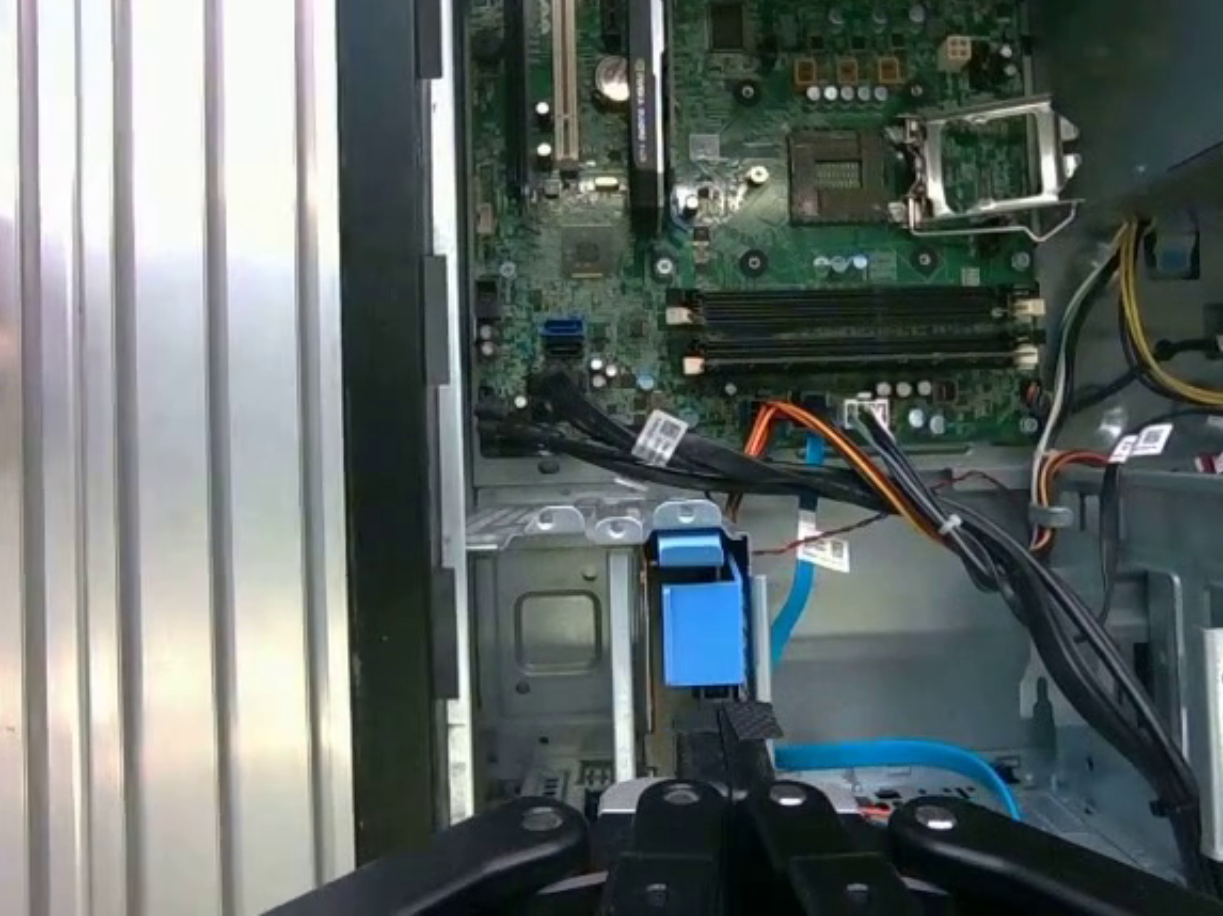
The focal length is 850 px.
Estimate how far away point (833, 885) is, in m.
0.090
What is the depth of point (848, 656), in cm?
38.0
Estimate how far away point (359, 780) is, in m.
0.196
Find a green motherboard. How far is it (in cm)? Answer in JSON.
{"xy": [696, 67], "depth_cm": 36.7}
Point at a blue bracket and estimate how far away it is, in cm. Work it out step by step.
Position in the image: (701, 611)
Endpoints: (697, 532), (708, 685)
Span in the image = sqrt((708 - 697)**2 + (685 - 532)**2) = 153 px
Physical span ~ 4.0 cm
Distance = focal length * physical span / span in the image = 850 * 4.0 / 153 = 22.2 cm
